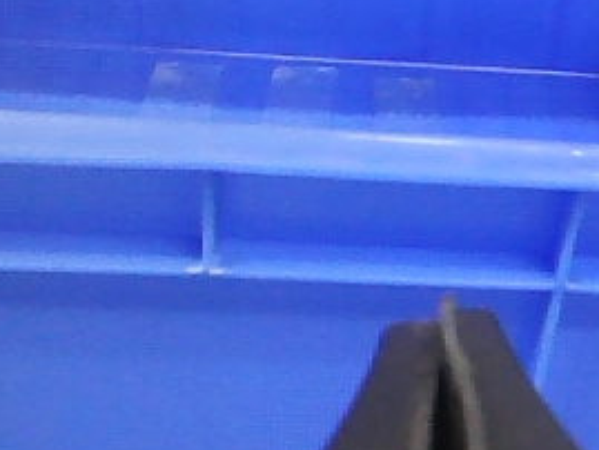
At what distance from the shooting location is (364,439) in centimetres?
9.0

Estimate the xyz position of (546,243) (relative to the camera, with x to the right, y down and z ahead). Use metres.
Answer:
(0.046, 0.004, 0.202)

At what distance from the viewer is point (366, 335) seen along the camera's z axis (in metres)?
0.219

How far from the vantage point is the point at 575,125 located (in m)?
0.468

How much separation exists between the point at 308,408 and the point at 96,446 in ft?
0.151

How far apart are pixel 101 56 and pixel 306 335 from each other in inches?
12.08

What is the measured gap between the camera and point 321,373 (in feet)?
0.744

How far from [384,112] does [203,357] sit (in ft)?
0.861

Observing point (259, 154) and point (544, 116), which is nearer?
point (259, 154)

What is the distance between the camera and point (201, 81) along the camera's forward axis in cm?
48.6

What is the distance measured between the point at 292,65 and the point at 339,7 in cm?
3.5

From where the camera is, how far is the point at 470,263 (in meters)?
0.205

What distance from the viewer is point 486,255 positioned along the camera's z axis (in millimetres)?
205

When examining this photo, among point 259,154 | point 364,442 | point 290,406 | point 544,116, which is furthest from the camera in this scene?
point 544,116

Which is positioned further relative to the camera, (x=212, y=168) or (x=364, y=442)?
(x=212, y=168)

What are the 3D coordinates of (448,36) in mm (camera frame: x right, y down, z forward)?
(68, -86, 490)

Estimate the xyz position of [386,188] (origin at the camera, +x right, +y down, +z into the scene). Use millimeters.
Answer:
(15, -6, 195)

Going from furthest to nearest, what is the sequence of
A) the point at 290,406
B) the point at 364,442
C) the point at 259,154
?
the point at 290,406, the point at 259,154, the point at 364,442

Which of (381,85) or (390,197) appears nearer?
(390,197)

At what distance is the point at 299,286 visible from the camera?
212 mm

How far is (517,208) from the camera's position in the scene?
197 millimetres

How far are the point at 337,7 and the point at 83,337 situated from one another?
0.291 metres

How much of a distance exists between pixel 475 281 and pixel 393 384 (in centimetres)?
10.9
